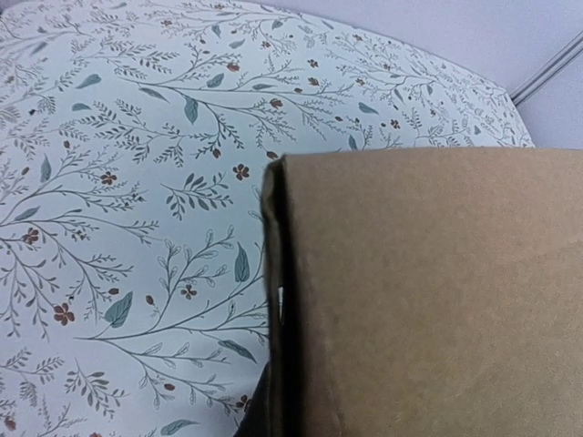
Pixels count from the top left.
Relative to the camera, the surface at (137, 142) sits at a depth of 27 cm.
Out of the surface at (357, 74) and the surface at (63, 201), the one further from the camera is the surface at (357, 74).
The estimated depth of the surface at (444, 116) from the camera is 46 cm.
